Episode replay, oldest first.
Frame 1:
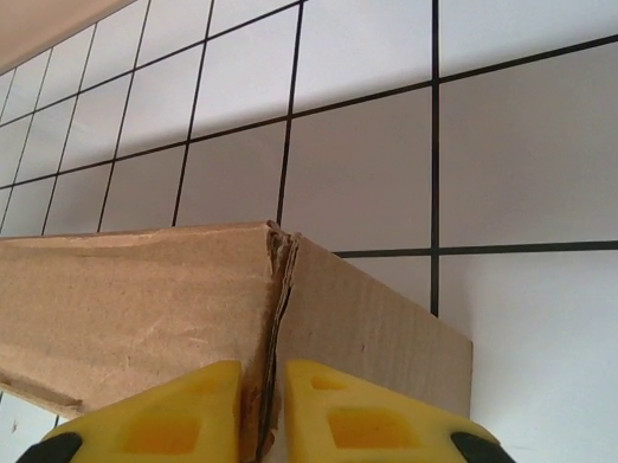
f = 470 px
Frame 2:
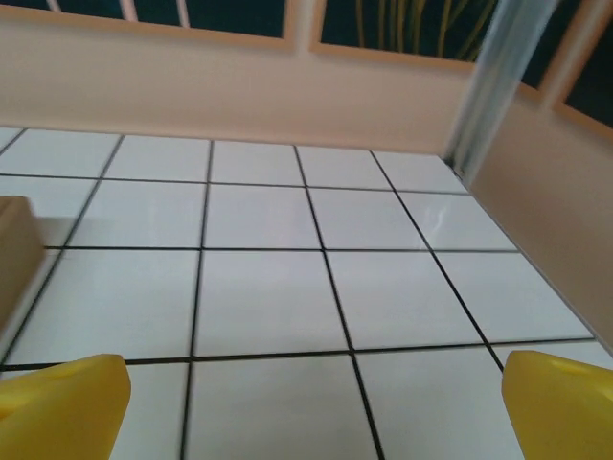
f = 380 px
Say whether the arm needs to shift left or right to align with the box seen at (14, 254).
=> Left.
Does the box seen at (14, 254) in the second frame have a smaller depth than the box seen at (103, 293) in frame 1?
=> No.
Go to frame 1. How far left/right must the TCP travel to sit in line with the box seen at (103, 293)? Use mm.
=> Left 45 millimeters.
